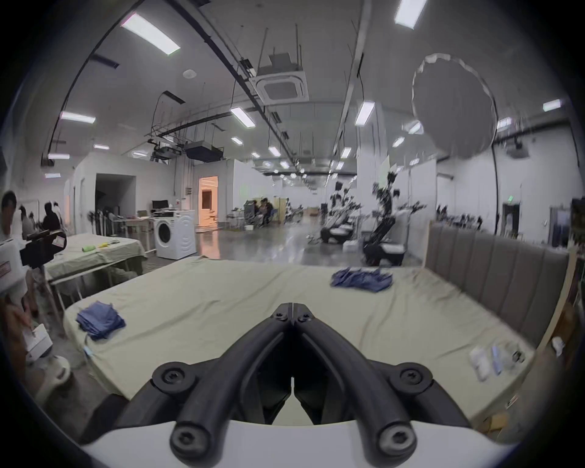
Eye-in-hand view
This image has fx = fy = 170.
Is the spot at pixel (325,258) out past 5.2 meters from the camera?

No.

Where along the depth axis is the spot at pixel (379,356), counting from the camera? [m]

0.38

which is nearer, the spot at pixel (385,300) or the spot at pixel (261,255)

spot at pixel (385,300)

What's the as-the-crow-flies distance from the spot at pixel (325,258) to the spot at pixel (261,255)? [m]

1.19

